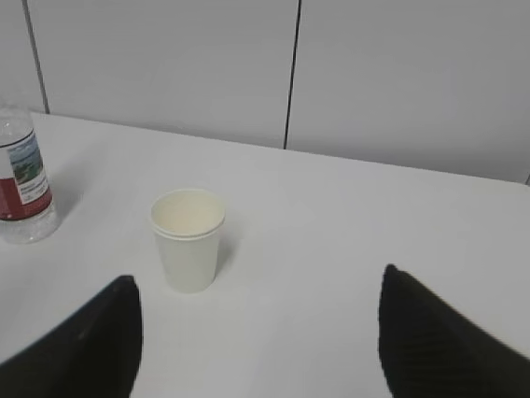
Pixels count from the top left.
Input: Would packing the bottle near column 6, row 159 away shrink the tally of items right of the gripper in the camera's view?
Output: no
Input: Suppose a toss meant for the cup near column 187, row 238 hit the bottle near column 6, row 159 instead. Did it go wide to the left or right of the target, as seen by the camera?
Output: left
